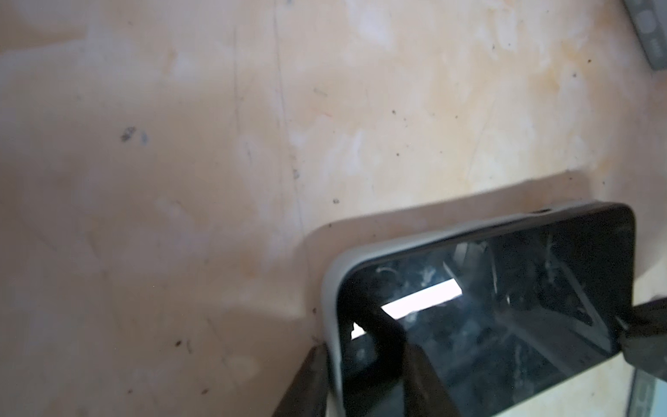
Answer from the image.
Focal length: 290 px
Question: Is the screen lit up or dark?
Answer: The screen is dark, with only reflections showing on it.

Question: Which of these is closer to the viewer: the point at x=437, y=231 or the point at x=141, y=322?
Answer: point at x=141, y=322

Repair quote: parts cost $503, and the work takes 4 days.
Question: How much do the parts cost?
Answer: $503

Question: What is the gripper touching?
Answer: A phone-like device with a black screen

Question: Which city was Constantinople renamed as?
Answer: Istanbul

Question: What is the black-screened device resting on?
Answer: It is resting on a pale, marked surface.

